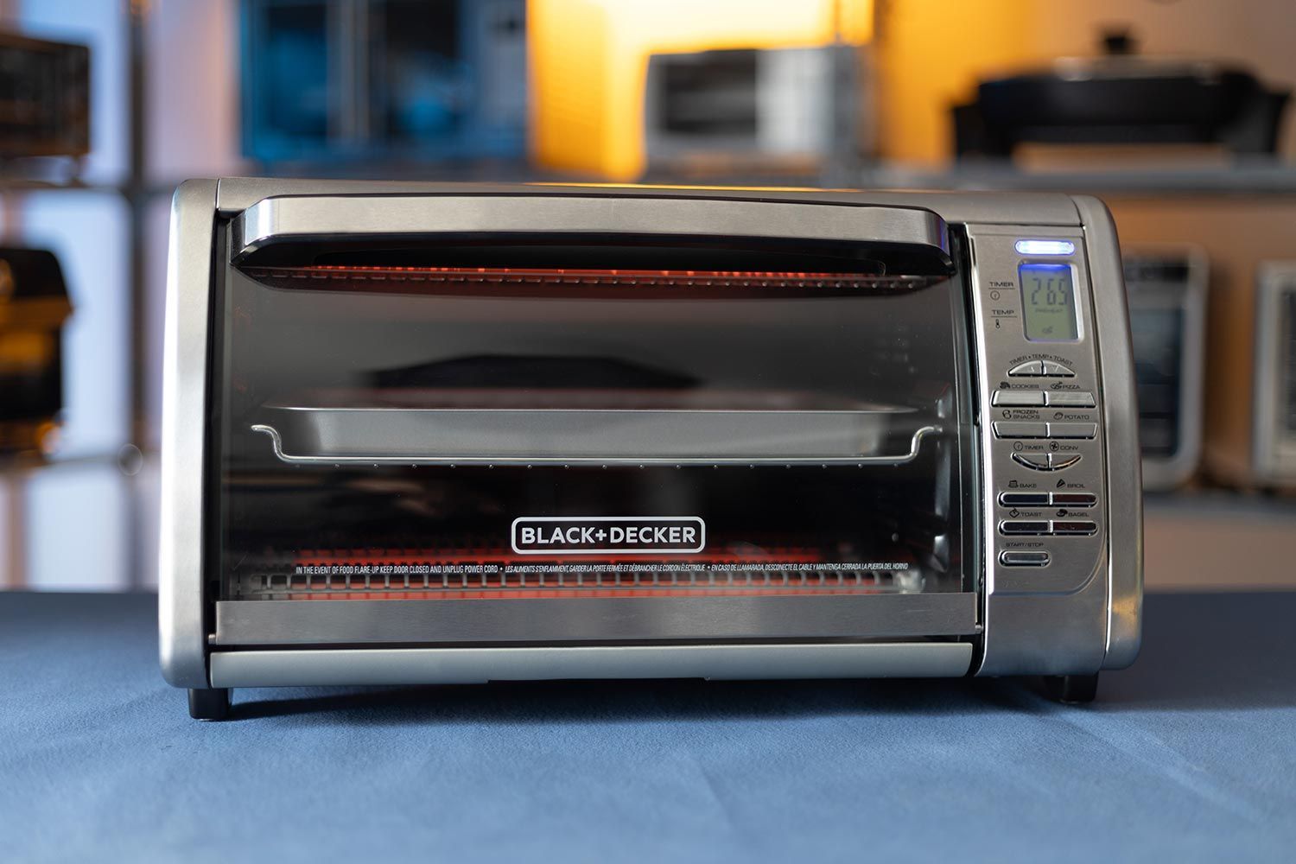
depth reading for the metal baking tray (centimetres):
101.5
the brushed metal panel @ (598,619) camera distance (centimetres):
100.0
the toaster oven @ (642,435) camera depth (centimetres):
102.1
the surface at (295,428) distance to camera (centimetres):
99.6
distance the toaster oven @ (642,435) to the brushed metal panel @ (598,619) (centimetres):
10.3
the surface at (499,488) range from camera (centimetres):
102.2
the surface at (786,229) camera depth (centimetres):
101.6
